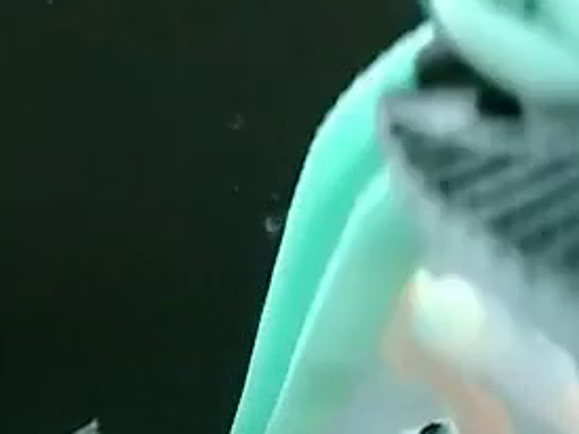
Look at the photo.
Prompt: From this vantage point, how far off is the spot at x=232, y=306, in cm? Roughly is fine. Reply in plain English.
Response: About 35 centimetres from the camera.

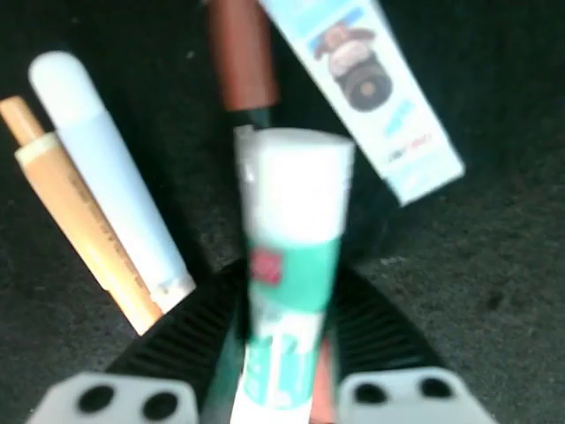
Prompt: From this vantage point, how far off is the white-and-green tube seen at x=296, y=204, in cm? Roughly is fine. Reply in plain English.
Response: About 10 centimetres from the camera.

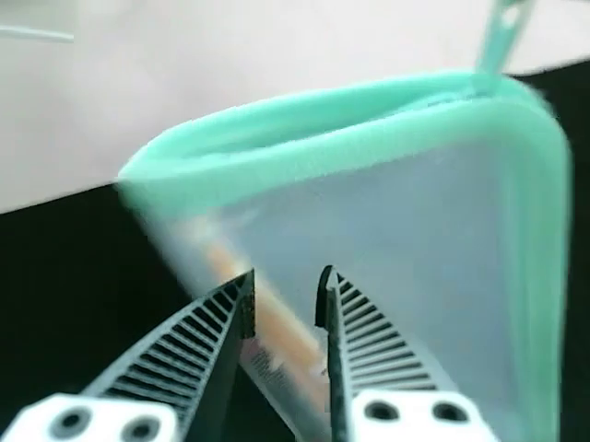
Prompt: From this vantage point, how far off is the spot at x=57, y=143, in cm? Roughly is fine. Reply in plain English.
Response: About 39 centimetres from the camera.

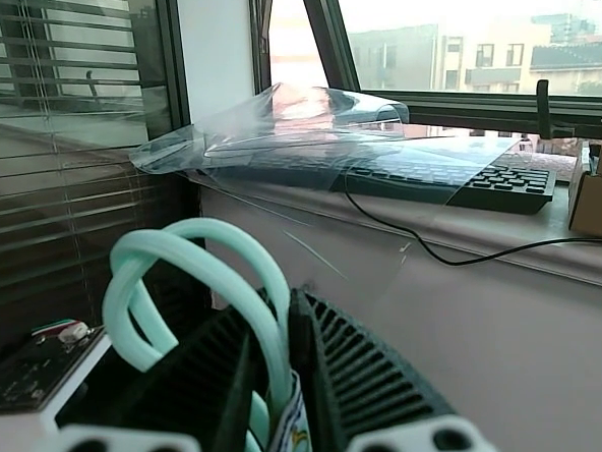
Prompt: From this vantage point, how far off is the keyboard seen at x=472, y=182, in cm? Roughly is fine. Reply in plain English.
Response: About 55 centimetres from the camera.

